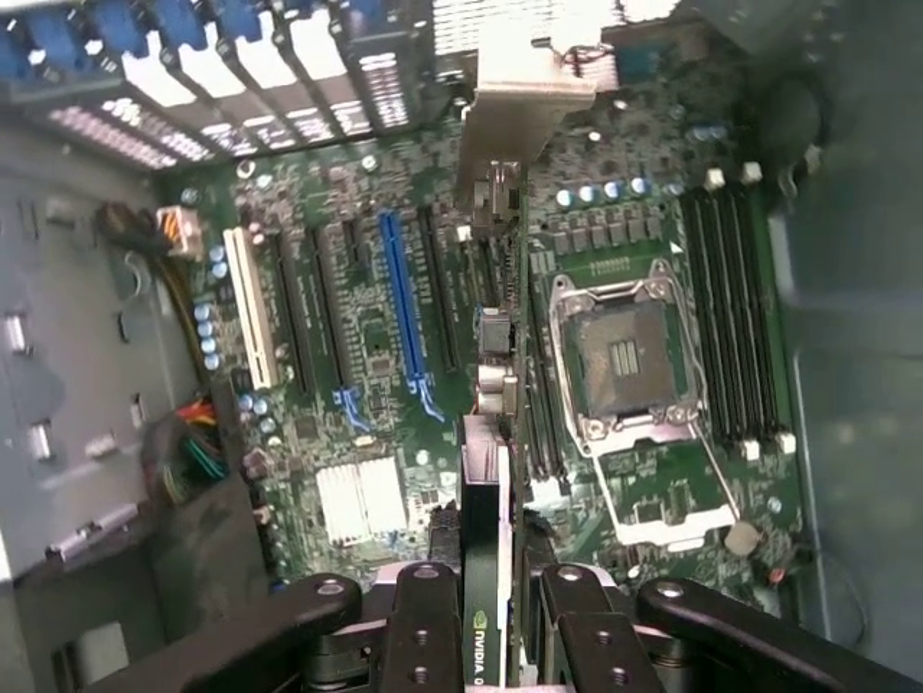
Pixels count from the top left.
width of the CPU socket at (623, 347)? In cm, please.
That'd be about 7.7 centimetres.

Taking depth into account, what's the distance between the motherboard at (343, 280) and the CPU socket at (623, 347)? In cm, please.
Estimated: 16.0 centimetres.

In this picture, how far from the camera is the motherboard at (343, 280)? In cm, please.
Approximately 31.3 centimetres.

